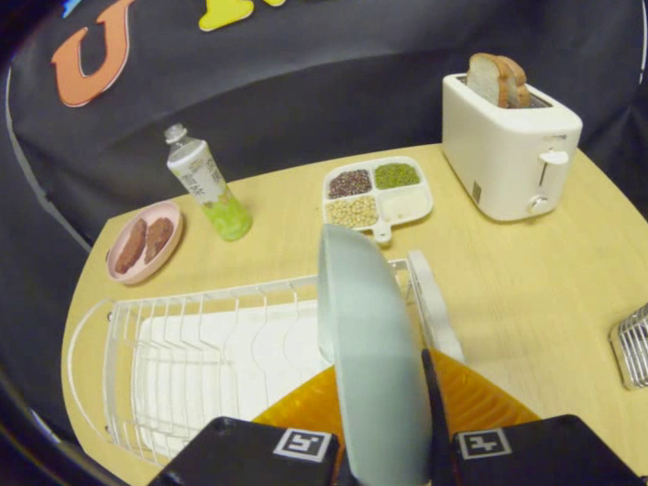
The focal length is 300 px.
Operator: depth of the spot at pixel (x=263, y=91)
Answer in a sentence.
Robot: The distance between the lens and the spot at pixel (x=263, y=91) is 19.9 inches.
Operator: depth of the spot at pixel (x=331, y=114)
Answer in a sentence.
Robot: The distance between the lens and the spot at pixel (x=331, y=114) is 21.8 inches.
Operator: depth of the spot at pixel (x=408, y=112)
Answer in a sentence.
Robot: The distance between the lens and the spot at pixel (x=408, y=112) is 21.3 inches.
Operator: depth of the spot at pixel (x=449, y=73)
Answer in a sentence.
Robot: The distance between the lens and the spot at pixel (x=449, y=73) is 18.0 inches.
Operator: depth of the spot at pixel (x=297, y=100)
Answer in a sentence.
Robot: The distance between the lens and the spot at pixel (x=297, y=100) is 20.7 inches.
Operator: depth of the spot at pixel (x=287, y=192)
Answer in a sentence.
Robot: The distance between the lens and the spot at pixel (x=287, y=192) is 21.8 inches.
